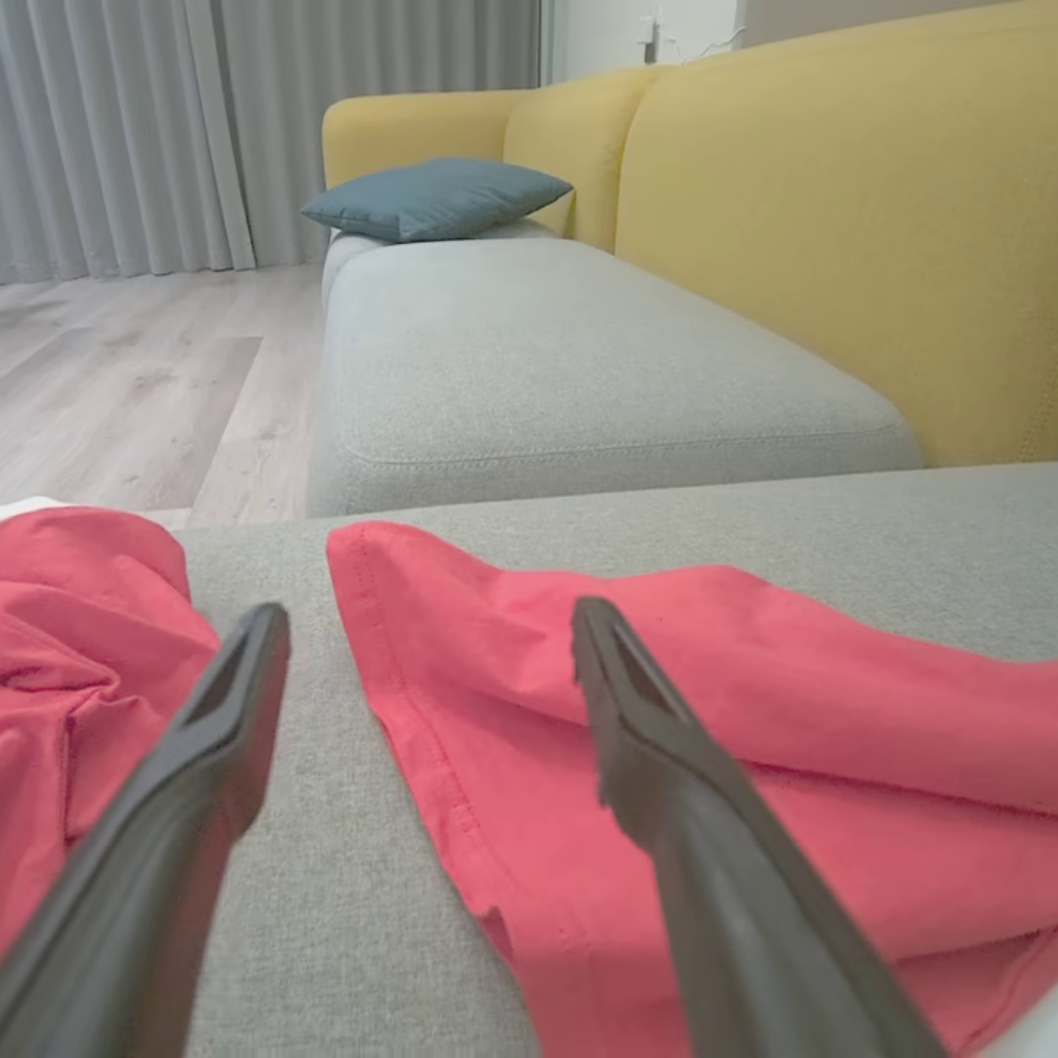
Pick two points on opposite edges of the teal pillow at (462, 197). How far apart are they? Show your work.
True span ≈ 67.5 cm
Endpoints: (301, 210), (574, 189)
Span in pixels = sqrt((574 - 301)^2 + (210 - 189)^2) = 274 px
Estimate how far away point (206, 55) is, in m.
3.072
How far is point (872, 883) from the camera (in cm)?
18.1
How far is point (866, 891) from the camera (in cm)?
17.9
